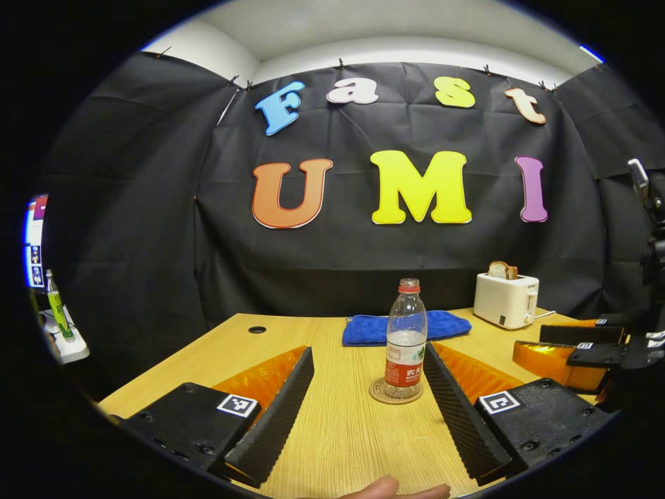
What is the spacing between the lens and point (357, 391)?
0.292 metres

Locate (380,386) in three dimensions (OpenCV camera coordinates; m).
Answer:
(0.068, 0.257, 0.299)

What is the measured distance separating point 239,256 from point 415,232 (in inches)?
23.35

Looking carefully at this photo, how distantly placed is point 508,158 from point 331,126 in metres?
0.699

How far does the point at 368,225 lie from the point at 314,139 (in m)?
0.431

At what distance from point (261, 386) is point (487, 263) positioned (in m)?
0.771

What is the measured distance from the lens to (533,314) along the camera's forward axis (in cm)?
40.1

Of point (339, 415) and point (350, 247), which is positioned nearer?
point (339, 415)

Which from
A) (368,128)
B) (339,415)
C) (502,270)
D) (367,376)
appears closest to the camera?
(339,415)

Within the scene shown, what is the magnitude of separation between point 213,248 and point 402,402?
0.780 metres

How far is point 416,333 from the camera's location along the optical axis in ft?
0.833

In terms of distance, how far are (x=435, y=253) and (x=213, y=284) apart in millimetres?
782

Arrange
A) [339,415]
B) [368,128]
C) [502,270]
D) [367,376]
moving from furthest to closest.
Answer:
[368,128] → [502,270] → [367,376] → [339,415]

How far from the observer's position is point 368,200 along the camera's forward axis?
27.24 inches

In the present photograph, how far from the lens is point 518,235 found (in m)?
0.588

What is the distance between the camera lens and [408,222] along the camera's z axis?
0.665 m

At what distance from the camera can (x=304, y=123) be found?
0.754 meters

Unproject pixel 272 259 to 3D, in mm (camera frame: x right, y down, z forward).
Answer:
(-198, 34, 717)

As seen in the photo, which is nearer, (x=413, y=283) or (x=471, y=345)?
(x=413, y=283)

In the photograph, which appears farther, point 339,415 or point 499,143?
point 499,143

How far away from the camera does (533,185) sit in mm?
540

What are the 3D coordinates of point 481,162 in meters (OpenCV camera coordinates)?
(0.525, -0.370, 0.625)

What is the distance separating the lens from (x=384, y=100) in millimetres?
706
